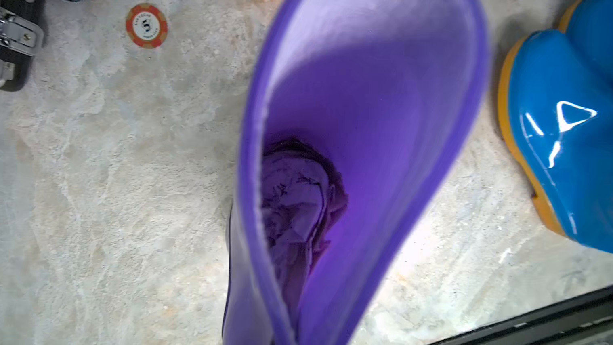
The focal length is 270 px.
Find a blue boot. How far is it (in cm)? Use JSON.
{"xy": [600, 155], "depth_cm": 27.1}
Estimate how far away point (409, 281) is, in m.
0.349
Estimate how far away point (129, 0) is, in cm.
28.0
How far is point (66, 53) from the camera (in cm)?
28.1
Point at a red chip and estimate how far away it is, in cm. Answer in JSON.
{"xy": [145, 19], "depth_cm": 28.3}
